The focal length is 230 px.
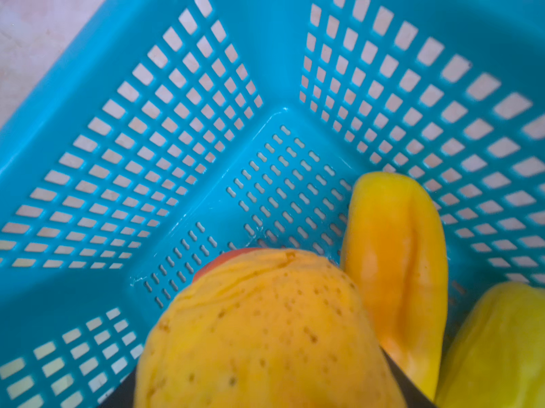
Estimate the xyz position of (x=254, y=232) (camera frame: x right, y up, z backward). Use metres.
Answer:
(-0.014, -0.020, -0.176)

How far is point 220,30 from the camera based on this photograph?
0.390ft

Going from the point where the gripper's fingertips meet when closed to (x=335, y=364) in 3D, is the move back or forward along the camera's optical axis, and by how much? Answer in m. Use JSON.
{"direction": "back", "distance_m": 0.039}

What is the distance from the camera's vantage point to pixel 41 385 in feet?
0.398

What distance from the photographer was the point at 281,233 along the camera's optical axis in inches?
6.81

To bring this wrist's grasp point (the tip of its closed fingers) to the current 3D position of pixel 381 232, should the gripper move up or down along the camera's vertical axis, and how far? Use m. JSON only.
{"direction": "up", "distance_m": 0.033}

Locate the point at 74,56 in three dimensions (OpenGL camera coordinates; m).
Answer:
(-0.083, 0.058, -0.090)

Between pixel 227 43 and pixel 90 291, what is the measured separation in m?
0.182

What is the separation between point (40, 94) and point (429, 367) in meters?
0.205

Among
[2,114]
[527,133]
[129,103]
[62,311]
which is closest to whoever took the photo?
[527,133]

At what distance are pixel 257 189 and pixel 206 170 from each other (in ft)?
0.137

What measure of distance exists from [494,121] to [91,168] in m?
0.180

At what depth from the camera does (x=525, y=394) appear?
100mm

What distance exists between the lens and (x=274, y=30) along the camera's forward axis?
12.6 centimetres

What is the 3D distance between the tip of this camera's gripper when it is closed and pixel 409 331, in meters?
0.073

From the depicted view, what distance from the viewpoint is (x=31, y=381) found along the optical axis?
119 mm

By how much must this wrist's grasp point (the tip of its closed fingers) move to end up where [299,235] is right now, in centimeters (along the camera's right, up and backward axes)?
(2.4, 2.5, -7.4)

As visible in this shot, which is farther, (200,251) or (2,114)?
(2,114)

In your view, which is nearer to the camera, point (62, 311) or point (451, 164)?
point (451, 164)

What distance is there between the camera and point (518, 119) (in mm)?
81

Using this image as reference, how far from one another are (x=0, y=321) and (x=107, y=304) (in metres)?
0.055

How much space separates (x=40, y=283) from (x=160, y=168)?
0.314ft

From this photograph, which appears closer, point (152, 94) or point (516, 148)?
point (516, 148)

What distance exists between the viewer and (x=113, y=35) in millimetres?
90

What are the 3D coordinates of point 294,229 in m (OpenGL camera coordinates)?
(0.016, -0.017, -0.171)

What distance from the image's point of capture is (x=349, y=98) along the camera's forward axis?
5.21 inches

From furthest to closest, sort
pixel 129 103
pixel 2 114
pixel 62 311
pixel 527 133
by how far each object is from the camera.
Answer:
pixel 2 114
pixel 62 311
pixel 129 103
pixel 527 133
